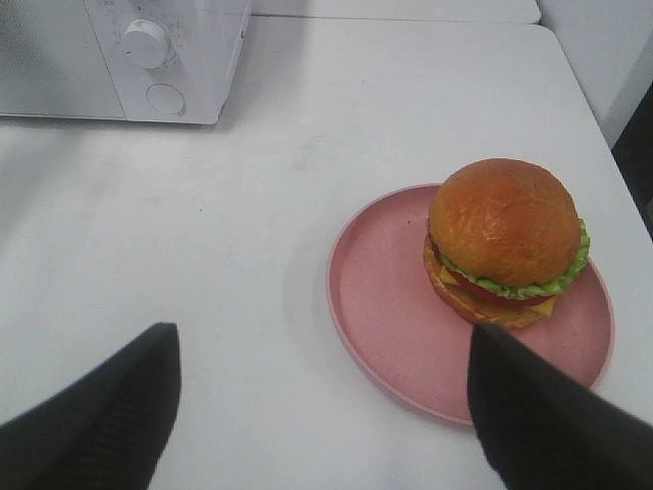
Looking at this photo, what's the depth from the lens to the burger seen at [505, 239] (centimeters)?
33.4 centimeters
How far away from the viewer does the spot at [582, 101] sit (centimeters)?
57.8 centimeters
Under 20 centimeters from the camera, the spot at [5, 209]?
No
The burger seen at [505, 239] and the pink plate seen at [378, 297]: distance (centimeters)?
11.3 centimeters
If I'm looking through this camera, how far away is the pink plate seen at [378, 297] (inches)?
15.9 inches
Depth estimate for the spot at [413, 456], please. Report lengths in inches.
13.0 inches
